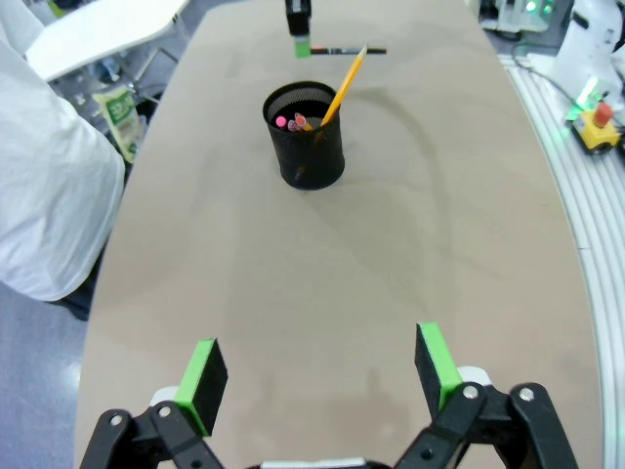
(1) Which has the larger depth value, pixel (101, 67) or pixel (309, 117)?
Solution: Pixel (101, 67)
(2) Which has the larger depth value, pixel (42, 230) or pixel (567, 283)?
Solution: Pixel (42, 230)
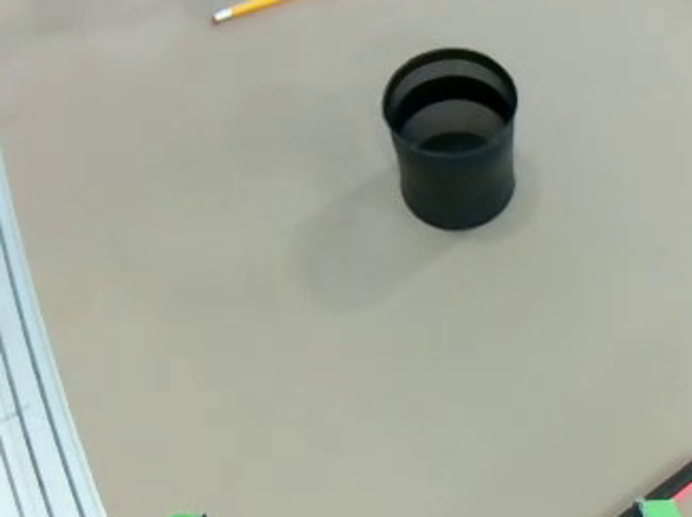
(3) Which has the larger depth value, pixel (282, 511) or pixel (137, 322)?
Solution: Pixel (137, 322)
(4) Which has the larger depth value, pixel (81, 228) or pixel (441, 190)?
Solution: Pixel (81, 228)
